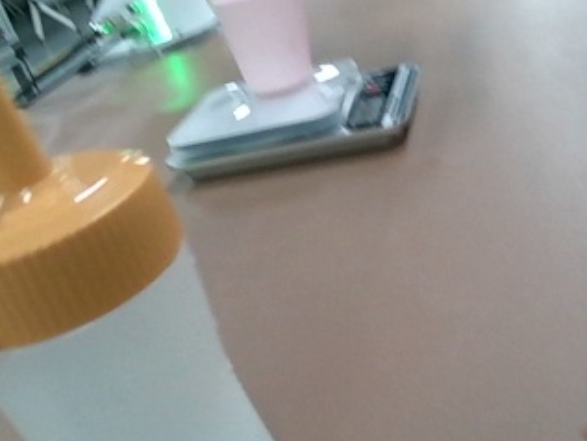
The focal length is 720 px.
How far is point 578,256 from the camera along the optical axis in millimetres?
350

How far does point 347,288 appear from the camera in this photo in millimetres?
388

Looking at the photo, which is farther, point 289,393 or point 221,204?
point 221,204

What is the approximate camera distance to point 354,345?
0.340 metres

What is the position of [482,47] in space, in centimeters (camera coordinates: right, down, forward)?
(18.6, -17.0, 69.9)

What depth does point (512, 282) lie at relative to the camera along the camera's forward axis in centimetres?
34.8

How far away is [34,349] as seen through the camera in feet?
0.454

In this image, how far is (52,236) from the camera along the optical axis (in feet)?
0.440

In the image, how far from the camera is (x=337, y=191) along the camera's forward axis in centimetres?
50.1

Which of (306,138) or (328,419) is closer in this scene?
(328,419)

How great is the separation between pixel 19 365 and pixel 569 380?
21.7 cm

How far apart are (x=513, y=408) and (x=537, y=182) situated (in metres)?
0.192

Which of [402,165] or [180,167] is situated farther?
[180,167]

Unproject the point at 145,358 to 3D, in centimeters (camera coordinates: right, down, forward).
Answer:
(-3.0, 2.8, 14.8)

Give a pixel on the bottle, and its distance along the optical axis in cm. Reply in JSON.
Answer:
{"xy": [150, 434], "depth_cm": 15.3}

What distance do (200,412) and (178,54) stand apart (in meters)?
0.993

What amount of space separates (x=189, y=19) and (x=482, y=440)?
103.7cm

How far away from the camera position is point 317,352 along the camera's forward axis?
0.345 metres
